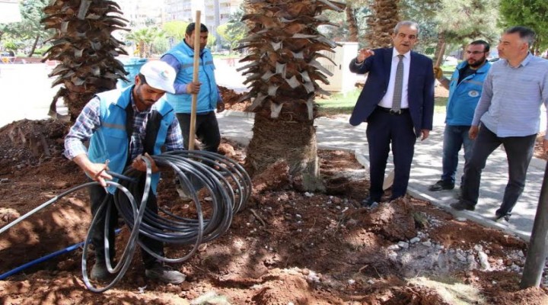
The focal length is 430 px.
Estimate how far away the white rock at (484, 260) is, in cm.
357.6
